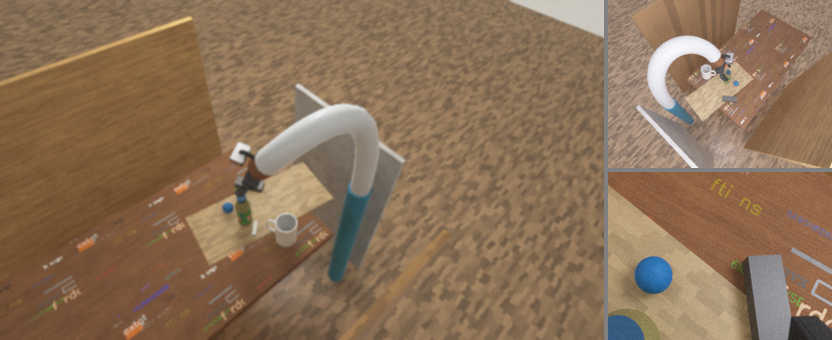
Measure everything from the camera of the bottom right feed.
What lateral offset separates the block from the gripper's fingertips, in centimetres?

8.6 cm right

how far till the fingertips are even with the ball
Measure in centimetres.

About 15.4 cm

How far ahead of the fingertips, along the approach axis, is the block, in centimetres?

About 16.1 cm

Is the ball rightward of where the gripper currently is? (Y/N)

N

